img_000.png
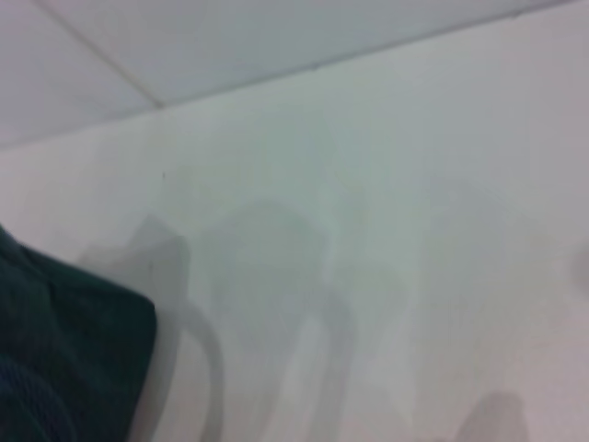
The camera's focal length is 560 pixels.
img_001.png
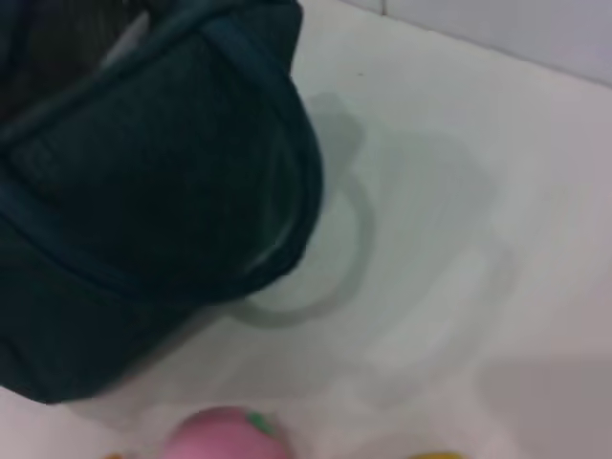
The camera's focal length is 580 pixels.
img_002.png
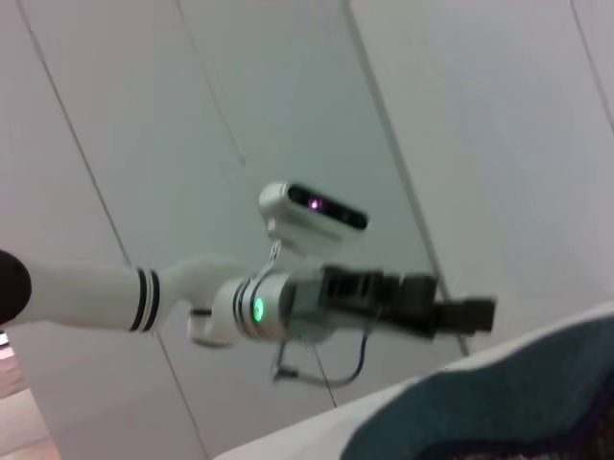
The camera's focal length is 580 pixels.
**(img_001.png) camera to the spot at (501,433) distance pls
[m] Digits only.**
0.294

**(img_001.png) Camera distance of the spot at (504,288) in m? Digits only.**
0.339

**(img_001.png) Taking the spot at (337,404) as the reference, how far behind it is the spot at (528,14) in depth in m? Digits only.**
0.088

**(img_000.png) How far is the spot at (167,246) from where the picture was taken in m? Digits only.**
0.411

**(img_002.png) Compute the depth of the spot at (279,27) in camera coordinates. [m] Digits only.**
1.488

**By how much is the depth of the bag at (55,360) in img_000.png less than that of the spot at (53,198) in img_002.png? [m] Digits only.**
1.243

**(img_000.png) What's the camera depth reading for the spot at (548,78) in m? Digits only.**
0.308

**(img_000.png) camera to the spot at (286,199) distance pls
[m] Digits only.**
0.369

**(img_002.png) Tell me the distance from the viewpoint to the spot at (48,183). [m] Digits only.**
1.512

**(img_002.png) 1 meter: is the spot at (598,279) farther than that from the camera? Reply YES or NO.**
NO

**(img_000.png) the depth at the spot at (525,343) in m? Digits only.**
0.256

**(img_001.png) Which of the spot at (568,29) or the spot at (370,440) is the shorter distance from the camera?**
spot at (370,440)

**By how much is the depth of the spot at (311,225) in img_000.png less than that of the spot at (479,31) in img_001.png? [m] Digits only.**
0.088

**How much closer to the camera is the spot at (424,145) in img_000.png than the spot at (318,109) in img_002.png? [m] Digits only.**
1.178

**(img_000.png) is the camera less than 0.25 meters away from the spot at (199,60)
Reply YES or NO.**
NO

